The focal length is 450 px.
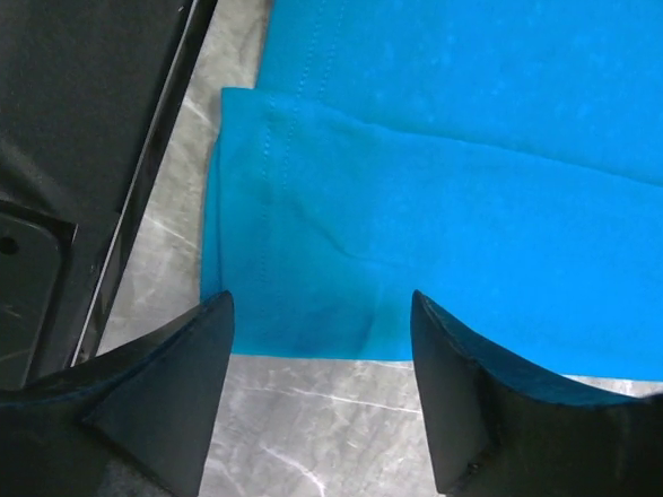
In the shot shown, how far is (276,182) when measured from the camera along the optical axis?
153 millimetres

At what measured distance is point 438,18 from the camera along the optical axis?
5.54 inches

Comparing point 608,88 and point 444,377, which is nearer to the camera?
point 444,377

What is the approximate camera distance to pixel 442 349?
104 millimetres

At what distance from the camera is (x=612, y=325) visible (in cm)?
20.9

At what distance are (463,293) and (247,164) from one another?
0.103 meters

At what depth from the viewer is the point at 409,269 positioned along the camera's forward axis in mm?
176

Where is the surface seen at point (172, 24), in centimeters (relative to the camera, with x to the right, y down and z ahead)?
(-4.6, -6.5, 12.8)

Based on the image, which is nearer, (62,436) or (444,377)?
(62,436)

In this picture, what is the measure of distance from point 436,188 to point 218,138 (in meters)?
0.079

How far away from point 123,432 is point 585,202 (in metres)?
0.180

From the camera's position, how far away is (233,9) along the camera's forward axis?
0.131 metres

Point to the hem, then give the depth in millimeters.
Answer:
[304,307], 175 millimeters

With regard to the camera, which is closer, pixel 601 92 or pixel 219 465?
pixel 601 92

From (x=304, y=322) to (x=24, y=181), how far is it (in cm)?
10.6

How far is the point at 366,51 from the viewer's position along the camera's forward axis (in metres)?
0.141

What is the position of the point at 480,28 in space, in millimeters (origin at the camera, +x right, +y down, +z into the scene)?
(49, -72, 144)

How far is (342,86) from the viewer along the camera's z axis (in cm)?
14.4
